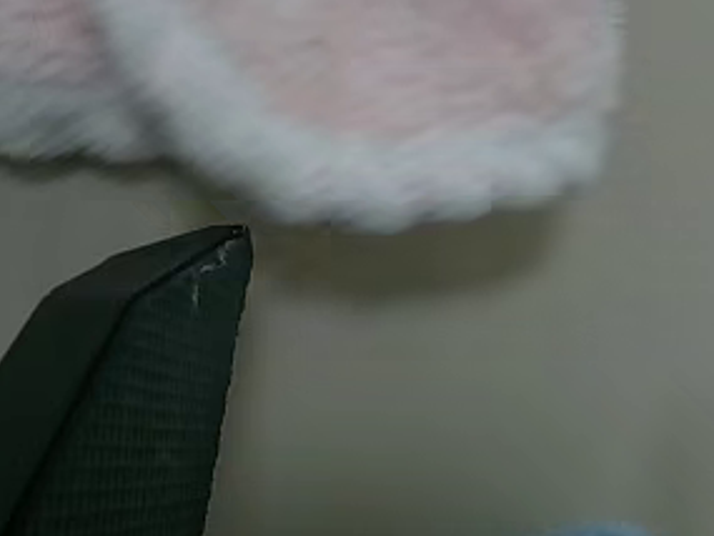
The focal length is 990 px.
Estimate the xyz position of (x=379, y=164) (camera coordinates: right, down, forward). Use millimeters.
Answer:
(2, -11, 105)

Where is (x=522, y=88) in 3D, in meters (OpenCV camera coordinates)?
(0.019, -0.021, 0.111)

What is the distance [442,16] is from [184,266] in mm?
44

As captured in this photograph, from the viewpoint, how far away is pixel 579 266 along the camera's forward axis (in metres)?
0.128

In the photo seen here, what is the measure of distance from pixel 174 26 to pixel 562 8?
4.5 cm

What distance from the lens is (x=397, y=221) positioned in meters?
0.106

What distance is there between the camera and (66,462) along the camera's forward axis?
66mm

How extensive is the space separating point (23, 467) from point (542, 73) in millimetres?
72

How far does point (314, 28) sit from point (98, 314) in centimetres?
4.5

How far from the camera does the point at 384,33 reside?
11.0 centimetres

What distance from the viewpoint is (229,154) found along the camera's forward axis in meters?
0.098

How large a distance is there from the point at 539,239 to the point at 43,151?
60mm

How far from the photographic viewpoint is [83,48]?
10.0 cm

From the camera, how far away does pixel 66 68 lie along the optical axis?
10.0cm

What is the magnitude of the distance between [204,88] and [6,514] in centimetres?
4.7

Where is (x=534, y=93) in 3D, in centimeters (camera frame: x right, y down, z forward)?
(2.0, -2.0, 11.2)

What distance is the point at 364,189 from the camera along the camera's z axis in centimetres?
10.3

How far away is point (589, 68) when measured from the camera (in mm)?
112
